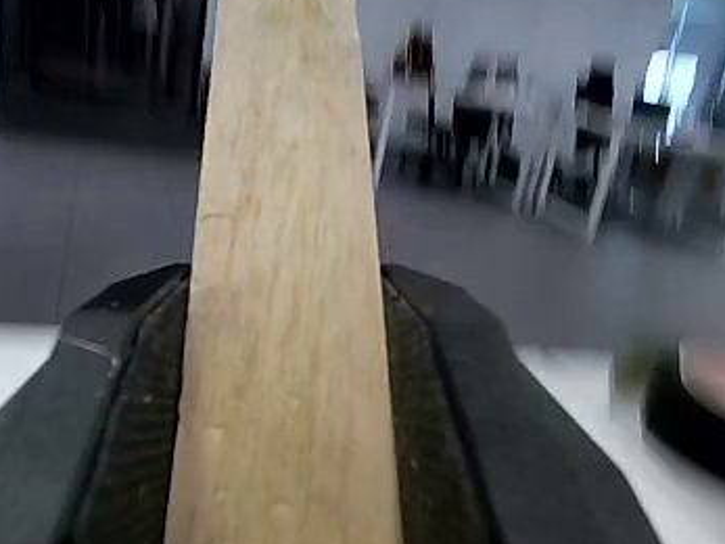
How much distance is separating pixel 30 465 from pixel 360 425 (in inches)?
1.64

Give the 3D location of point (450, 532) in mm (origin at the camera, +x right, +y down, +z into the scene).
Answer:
(8, 26, 66)

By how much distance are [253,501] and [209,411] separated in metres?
0.013

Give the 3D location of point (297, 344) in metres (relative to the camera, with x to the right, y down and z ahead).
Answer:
(-0.009, 0.010, 0.090)

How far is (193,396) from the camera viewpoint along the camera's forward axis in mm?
84

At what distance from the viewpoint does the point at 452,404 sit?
0.229ft

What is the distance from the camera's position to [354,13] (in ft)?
0.397

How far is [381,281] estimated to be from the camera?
9.8cm

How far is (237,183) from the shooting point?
0.103 metres

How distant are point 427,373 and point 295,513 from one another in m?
0.024

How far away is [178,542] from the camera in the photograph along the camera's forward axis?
7.6cm

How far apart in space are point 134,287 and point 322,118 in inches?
1.79

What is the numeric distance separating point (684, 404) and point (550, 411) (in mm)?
613

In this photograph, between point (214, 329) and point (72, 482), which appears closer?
point (72, 482)

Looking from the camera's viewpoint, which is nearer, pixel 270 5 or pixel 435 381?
pixel 435 381

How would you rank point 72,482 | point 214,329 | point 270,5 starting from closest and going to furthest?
1. point 72,482
2. point 214,329
3. point 270,5

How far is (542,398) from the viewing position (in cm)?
7.3

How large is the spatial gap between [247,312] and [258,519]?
28mm

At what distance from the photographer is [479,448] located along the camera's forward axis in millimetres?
65

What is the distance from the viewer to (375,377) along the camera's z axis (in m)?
0.089

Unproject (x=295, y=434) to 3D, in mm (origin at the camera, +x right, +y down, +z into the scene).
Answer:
(-9, 21, 84)

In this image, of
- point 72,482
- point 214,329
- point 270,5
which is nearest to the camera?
point 72,482

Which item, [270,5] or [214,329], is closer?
[214,329]
